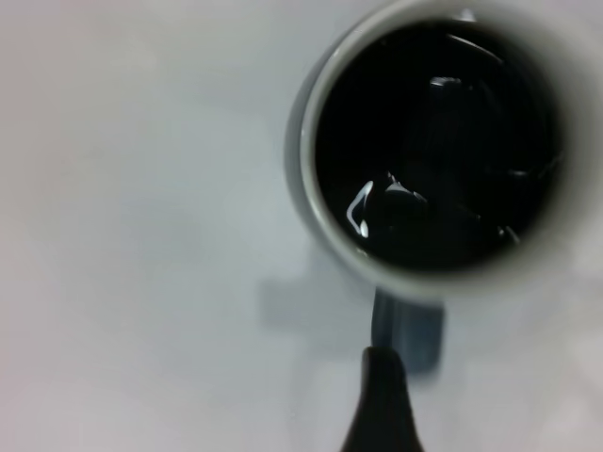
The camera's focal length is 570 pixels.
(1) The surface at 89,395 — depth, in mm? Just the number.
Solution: 285
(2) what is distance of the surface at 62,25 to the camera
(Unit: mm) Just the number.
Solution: 260
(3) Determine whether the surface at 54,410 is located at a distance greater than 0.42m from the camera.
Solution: nope
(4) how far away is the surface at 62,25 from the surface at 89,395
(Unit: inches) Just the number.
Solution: 7
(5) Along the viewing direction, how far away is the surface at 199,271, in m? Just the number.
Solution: 0.27
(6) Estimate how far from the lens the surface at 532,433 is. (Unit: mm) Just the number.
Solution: 287
